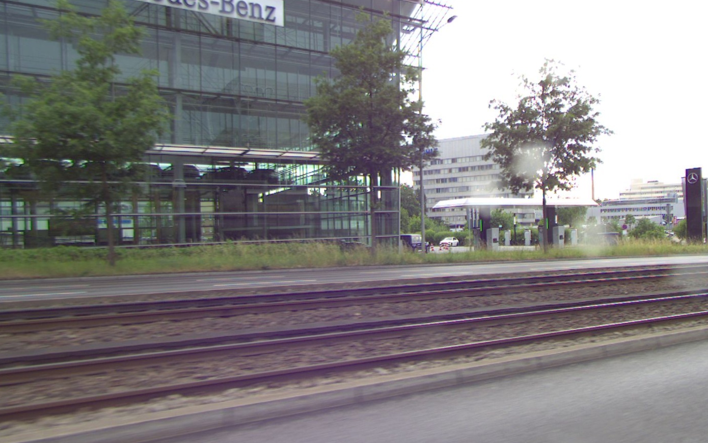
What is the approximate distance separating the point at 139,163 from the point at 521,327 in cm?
1837

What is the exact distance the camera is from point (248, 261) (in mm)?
21157

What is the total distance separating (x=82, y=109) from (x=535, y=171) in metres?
22.3

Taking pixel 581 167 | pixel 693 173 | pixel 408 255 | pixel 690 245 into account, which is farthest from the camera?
pixel 693 173

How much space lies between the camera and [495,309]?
9.25 metres

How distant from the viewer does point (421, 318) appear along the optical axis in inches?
328

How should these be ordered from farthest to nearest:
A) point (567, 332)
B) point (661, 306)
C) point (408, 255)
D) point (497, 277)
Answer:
point (408, 255) > point (497, 277) > point (661, 306) > point (567, 332)

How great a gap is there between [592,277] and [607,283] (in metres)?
0.97

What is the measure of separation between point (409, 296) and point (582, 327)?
349 centimetres

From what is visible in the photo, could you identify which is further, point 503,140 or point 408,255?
point 503,140

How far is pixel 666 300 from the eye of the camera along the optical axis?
34.8 ft

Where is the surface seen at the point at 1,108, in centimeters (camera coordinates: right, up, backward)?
(-1173, 363, -1779)

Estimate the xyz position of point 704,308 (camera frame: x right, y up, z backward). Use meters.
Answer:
(6.62, -1.58, -8.97)

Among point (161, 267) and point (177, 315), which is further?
point (161, 267)

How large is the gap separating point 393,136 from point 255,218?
37.0 meters

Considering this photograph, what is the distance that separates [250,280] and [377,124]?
11180 mm

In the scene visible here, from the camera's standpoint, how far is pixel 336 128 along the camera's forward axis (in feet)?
78.9

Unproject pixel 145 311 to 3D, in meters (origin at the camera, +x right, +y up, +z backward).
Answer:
(-3.17, -1.32, -7.92)

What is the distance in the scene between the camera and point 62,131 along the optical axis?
1836 cm

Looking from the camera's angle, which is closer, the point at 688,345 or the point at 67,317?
the point at 688,345

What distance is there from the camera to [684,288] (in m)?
12.2

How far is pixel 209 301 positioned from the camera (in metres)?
9.83

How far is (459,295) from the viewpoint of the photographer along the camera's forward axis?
32.6 ft
